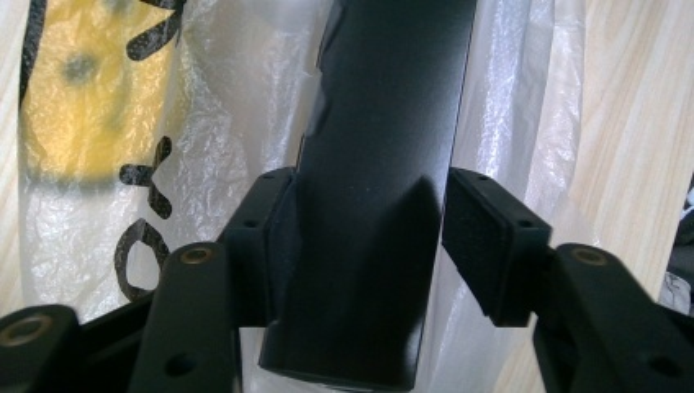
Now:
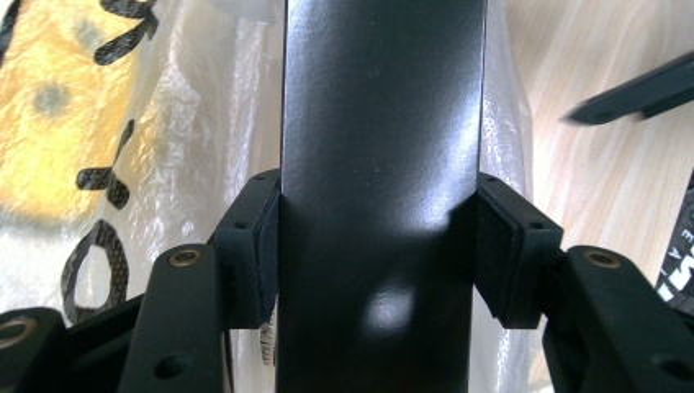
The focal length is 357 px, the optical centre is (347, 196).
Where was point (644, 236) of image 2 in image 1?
[675, 127]
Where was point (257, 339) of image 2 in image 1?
hidden
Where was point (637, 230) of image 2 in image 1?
[666, 120]
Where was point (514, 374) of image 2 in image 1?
hidden
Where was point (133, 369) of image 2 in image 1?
on the gripper
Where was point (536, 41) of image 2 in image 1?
out of view
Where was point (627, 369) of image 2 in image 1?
on the gripper
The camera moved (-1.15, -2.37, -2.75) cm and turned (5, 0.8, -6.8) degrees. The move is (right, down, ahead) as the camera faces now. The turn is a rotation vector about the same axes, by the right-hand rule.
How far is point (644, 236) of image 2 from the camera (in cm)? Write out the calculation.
Same point in image 1: (675, 127)
Lens distortion: small
With the camera's turn undone = (675, 127) rotated by (-5, -0.8, 6.8) degrees = (667, 197)
Disparity in y = 197 − 236 = -39 px
Pixels from centre = 197 − 196 = 1 px
Depth = (focal length × move down − pixels from centre × move ahead) / disparity = (357 × (-2.37) − 1 × (-2.75)) / (-39) = (-846.09 − (-2.75)) / (-39) = -843.34 / (-39) = 21.6 cm
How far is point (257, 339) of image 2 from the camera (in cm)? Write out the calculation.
Same point in image 1: hidden, so can't triangulate
Depth by eye ≈ 17.6 cm
